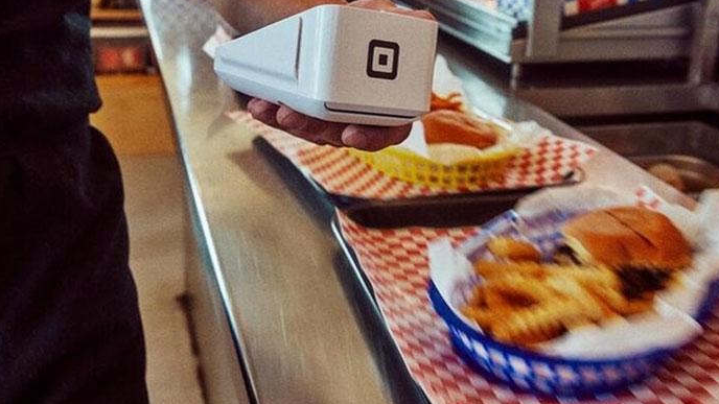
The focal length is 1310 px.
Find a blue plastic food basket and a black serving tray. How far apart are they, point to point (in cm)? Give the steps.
Blue plastic food basket: pixel (539, 363), depth ≈ 90.8 cm
Black serving tray: pixel (410, 203), depth ≈ 126.4 cm
Offset across the image ≈ 11.5 cm
Depth offset = 126.4 − 90.8 = 35.6 cm
Straight-line distance = √(offset across the image² + depth offset²) = √(11.5² + 35.6²) = 37.4 cm
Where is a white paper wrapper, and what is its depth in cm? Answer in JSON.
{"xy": [670, 304], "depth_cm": 98.2}
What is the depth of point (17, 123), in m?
1.07
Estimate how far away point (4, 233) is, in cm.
107.9
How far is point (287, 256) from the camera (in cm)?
117.8
